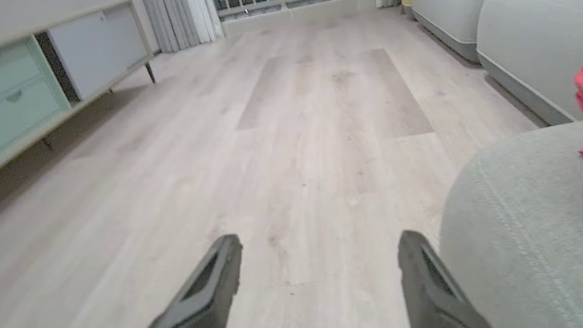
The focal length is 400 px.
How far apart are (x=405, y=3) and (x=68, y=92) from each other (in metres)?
2.371

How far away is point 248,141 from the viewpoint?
157.8 centimetres

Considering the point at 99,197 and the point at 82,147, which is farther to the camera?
the point at 82,147

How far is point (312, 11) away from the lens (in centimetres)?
392.2

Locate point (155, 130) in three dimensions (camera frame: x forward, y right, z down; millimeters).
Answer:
(1955, -644, -155)

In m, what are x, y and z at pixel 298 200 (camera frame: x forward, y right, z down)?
(1.123, 0.022, 0.105)

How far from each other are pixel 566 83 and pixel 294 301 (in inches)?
32.55

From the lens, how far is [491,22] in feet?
4.641

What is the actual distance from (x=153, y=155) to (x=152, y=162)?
72 mm

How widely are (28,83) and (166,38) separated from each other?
7.702 feet

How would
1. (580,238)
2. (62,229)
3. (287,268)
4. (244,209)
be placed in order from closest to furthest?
(580,238)
(287,268)
(244,209)
(62,229)

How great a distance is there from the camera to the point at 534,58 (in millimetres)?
1098

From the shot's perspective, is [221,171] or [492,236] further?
[221,171]

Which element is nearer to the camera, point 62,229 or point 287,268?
point 287,268

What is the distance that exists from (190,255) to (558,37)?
1074 mm

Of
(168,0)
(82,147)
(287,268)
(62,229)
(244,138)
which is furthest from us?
(168,0)

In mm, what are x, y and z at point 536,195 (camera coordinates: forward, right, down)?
(351, 223, 29)

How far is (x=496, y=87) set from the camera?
1.499m

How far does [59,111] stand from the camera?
184.1 centimetres

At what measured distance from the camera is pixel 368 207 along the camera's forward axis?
1017 millimetres

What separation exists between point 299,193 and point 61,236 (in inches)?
29.14

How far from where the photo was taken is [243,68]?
2.703m

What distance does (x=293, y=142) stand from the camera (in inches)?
58.35
